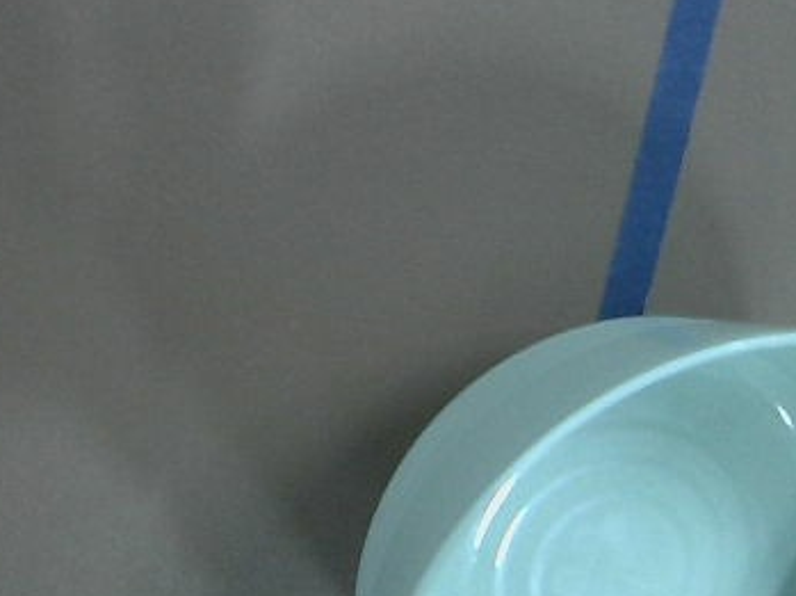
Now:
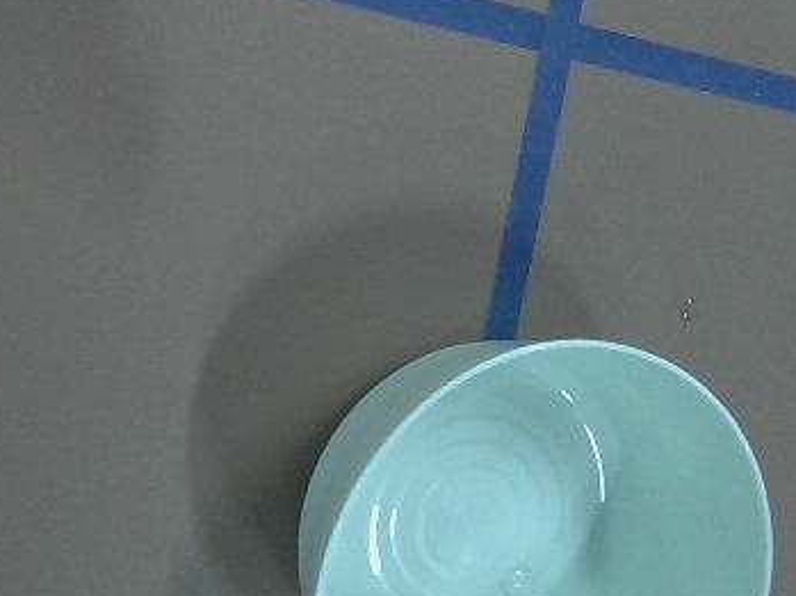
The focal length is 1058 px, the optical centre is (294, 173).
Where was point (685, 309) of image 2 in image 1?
out of view
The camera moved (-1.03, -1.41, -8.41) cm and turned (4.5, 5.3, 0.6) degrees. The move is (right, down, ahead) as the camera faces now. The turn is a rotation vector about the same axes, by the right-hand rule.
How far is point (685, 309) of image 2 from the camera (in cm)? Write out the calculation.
Match in image 1: out of view, so can't triangulate
Depth ≈ 30.4 cm
